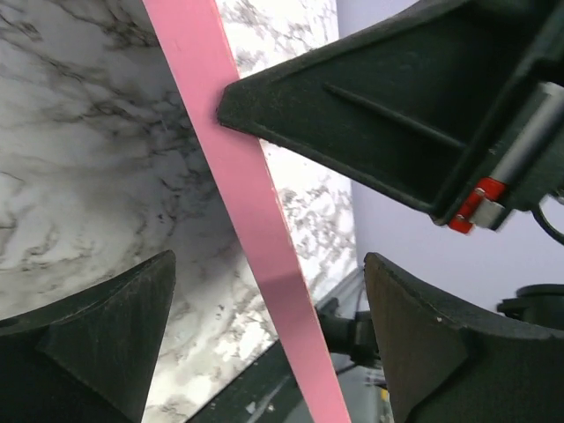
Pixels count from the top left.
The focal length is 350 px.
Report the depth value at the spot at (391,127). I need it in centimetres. 11.2 centimetres
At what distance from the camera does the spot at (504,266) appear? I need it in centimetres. 74.5 centimetres
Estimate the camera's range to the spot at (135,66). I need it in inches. 12.2 inches
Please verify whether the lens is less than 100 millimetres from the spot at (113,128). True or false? False
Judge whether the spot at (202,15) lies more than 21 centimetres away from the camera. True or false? False
